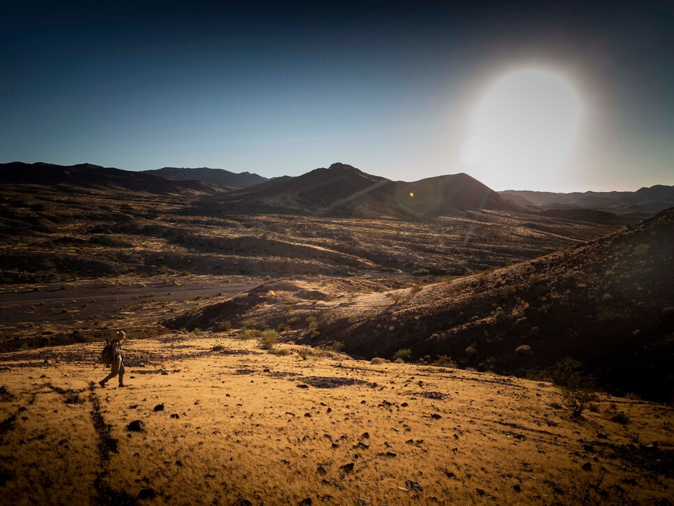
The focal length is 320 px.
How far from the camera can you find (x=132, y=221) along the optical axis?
7927 centimetres

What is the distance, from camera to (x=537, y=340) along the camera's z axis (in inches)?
504

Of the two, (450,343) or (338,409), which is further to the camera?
(450,343)

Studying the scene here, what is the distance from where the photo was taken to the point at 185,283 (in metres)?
42.4

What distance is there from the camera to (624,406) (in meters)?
8.31

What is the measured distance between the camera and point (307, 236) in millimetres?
70325

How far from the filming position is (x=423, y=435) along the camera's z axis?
21.9 ft

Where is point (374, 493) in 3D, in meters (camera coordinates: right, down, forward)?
(0.57, 3.63, 4.73)

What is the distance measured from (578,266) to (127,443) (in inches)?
770

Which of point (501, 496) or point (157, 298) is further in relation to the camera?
point (157, 298)

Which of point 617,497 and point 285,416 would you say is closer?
point 617,497

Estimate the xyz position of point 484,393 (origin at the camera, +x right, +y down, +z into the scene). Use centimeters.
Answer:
(447, 425, 949)

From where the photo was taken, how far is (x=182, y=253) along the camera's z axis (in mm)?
55429

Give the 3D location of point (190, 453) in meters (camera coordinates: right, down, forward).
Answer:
(-2.36, 3.23, 5.10)

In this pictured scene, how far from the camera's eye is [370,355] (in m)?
15.8

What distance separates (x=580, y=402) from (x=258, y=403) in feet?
27.3

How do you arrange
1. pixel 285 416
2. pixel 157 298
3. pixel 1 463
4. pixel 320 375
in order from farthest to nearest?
pixel 157 298 > pixel 320 375 > pixel 285 416 > pixel 1 463

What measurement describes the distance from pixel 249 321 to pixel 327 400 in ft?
53.2

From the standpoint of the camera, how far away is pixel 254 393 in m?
8.56

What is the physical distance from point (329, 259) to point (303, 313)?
3094 cm

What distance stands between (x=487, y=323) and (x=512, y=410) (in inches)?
279

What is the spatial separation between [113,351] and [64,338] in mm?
13054

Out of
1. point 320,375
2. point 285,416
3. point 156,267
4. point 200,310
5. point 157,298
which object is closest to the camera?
point 285,416
